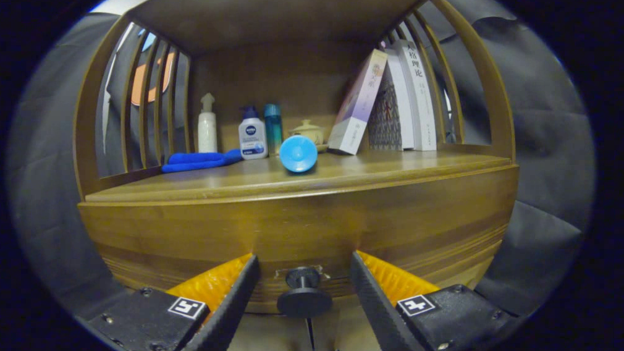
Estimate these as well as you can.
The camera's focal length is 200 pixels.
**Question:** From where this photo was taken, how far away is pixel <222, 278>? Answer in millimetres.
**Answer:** 100

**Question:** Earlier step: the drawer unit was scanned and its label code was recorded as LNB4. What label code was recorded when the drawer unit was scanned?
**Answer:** The label code recorded for the drawer unit was LNB4.

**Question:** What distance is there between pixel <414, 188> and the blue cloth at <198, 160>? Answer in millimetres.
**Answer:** 375

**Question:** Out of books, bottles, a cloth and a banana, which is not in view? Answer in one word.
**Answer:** Banana

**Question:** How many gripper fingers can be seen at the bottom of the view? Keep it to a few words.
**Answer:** Two fingers

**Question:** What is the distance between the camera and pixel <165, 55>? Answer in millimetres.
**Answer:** 294

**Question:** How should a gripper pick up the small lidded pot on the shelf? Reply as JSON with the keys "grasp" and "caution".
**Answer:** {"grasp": "hold it gently around the body", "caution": "keep it level so the lid does not slip off"}

